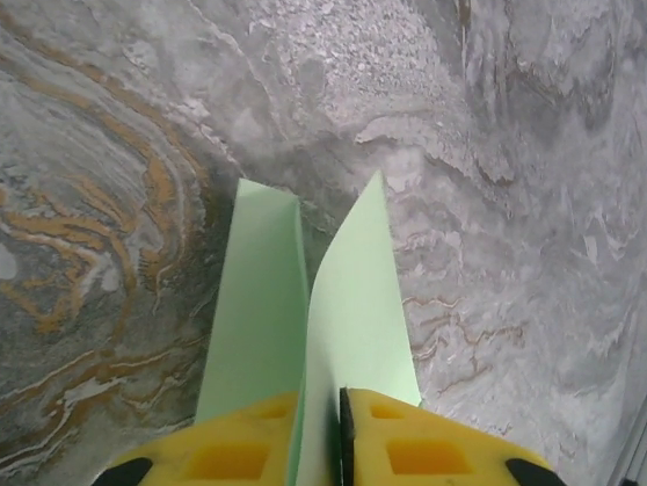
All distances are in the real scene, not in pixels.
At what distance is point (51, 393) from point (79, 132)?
5.0 cm

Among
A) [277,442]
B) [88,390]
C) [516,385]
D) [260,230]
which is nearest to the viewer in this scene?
[277,442]

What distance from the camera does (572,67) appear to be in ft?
0.963

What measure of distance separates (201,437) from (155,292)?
0.040 meters

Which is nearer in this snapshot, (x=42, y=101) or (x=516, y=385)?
(x=42, y=101)

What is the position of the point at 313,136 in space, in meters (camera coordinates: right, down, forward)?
(-0.003, -0.031, 0.131)

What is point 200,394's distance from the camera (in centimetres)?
10.6

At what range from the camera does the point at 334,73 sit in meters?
0.137

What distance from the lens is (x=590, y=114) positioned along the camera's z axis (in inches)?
12.75

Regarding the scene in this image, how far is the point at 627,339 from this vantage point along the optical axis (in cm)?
41.5

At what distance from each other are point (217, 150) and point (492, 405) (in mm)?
180

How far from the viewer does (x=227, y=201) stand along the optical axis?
0.365ft

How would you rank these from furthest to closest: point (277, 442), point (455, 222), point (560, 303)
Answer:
point (560, 303) → point (455, 222) → point (277, 442)

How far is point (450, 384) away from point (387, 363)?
6.0 cm

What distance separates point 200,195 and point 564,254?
0.255 metres

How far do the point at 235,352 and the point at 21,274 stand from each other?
0.161 ft

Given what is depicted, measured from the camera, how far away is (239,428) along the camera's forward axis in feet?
0.234

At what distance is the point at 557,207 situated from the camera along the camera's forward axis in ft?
0.904

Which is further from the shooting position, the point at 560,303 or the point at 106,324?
the point at 560,303

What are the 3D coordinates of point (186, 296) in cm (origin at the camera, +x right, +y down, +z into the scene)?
(-3.1, 1.2, 10.4)

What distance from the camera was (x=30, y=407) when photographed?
3.23 inches

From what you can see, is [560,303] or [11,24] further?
[560,303]

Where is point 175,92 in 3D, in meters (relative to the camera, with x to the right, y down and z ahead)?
(-0.033, -0.034, 0.101)
